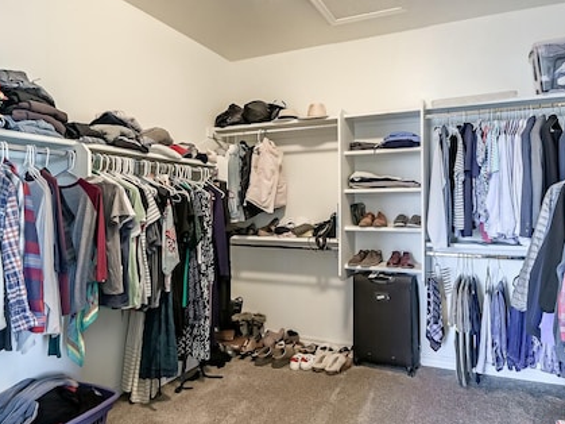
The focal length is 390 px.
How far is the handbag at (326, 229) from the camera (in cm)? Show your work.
Opposite edges: (336, 213), (318, 249)
Real span across the view ≈ 32.3 cm
Span in the image = √((336 − 318)² + (249 − 213)²) = 40 px
Depth = focal length × real span ÷ span in the image = 390 × 32.3 ÷ 40 = 314.9 cm
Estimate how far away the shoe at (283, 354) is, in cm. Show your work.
Opposite edges: (289, 342), (276, 367)
Real span across the view ≈ 22.9 cm
Span in the image = √((289 − 276)² + (367 − 342)²) = 28 px
Depth = focal length × real span ÷ span in the image = 390 × 22.9 ÷ 28 = 319.0 cm
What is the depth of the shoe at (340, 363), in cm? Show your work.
Opposite edges: (328, 374), (351, 350)
Real span across the view ≈ 25.7 cm
Span in the image = √((351 − 328)² + (374 − 350)²) = 33 px
Depth = focal length × real span ÷ span in the image = 390 × 25.7 ÷ 33 = 303.7 cm
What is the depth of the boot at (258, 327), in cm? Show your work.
Opposite edges: (259, 312), (257, 338)
Real span across the view ≈ 23.2 cm
Span in the image = √((259 − 257)² + (338 − 312)²) = 26 px
Depth = focal length × real span ÷ span in the image = 390 × 23.2 ÷ 26 = 348.0 cm
